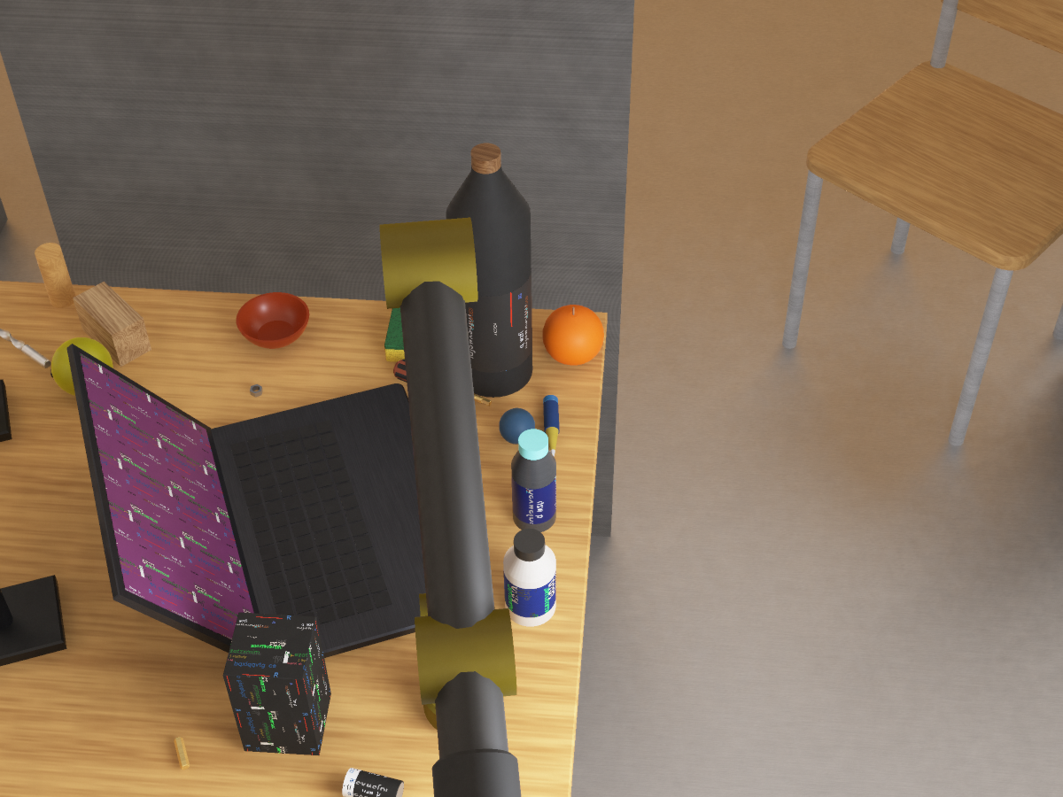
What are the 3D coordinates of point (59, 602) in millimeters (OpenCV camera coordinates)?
(-472, 204, 1523)

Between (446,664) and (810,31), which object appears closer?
(446,664)

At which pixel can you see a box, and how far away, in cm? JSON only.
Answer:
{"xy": [278, 683], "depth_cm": 132.2}

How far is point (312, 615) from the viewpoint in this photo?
150.1cm

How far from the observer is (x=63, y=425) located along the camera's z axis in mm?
1698

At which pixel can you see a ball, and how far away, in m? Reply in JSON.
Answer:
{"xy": [515, 424], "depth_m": 1.643}

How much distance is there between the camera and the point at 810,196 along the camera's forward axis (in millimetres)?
2715

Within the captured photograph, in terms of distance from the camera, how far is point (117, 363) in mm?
1764

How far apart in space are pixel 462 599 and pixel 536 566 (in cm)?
45.6

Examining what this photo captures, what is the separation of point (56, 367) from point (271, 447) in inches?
10.33

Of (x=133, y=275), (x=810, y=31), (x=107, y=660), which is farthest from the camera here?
(x=810, y=31)

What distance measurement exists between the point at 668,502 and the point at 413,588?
125.5 cm

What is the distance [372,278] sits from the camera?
7.458 ft

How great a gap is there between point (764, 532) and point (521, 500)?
1204 millimetres

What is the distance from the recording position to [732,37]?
3.740m

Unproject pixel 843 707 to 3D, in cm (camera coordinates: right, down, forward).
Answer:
(49.9, 49.3, 242.9)

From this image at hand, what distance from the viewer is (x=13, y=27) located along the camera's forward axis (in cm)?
200.3

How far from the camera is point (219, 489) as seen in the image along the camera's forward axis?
5.248 feet

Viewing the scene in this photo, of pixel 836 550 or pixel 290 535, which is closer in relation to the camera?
pixel 290 535
